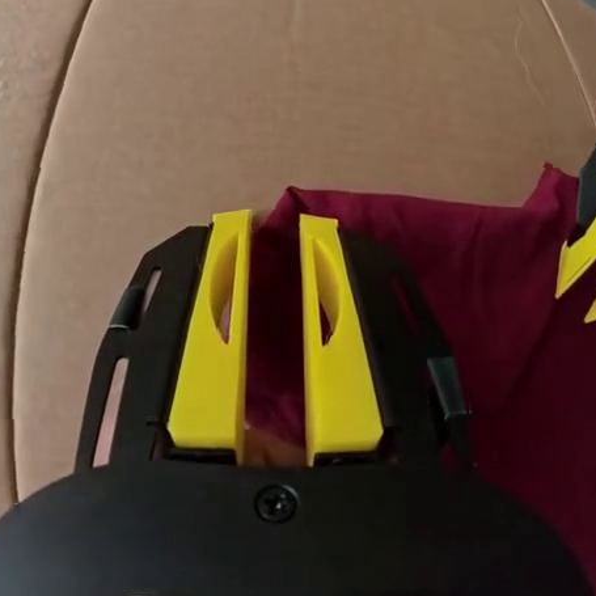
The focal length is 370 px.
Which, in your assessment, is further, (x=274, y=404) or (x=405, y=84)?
(x=405, y=84)

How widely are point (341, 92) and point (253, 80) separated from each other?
0.257 ft

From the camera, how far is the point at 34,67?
0.219 m

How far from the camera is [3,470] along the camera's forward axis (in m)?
0.203

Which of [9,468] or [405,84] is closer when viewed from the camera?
[9,468]

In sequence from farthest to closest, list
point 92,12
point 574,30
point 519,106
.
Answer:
point 574,30, point 519,106, point 92,12

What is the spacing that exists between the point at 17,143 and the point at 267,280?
22.3 cm

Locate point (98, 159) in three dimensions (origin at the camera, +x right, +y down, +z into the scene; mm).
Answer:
(-148, -98, 234)

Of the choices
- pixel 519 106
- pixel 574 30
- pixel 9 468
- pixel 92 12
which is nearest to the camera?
pixel 9 468

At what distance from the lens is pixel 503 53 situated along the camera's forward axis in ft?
1.142

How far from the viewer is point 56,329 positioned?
221 mm

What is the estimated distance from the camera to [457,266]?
11.08 inches

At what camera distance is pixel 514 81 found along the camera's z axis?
1.135 ft

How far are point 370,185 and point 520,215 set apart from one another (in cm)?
13.8

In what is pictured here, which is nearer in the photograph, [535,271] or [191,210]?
[191,210]

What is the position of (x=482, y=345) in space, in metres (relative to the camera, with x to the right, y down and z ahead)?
(0.151, 0.043, 0.287)

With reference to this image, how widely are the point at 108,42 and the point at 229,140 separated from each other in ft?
0.488

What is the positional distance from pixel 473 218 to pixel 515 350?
0.123 m

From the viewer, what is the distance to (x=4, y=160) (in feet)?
0.696

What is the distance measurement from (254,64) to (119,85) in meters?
0.117

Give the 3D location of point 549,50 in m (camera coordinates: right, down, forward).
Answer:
(0.374, -0.325, 0.378)

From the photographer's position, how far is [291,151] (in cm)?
27.1

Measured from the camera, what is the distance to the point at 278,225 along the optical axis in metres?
0.247
